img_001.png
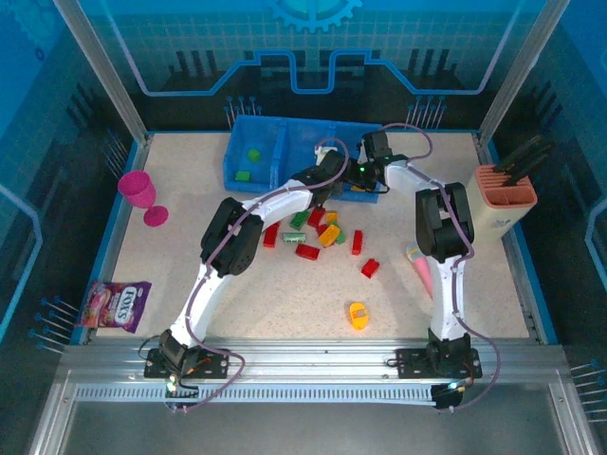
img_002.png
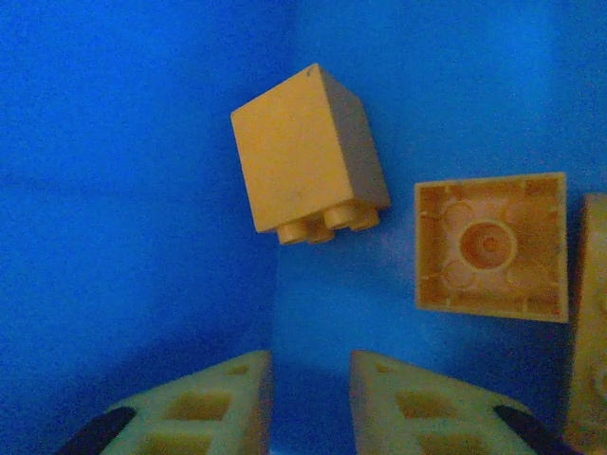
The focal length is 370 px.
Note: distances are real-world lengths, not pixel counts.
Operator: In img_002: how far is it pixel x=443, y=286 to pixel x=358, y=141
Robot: 4.6 centimeters
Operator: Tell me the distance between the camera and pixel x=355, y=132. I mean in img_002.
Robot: 10.4 centimeters
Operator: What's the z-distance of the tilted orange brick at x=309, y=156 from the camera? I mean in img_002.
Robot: 9.7 centimeters
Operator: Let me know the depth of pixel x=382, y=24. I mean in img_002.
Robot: 12.0 centimeters
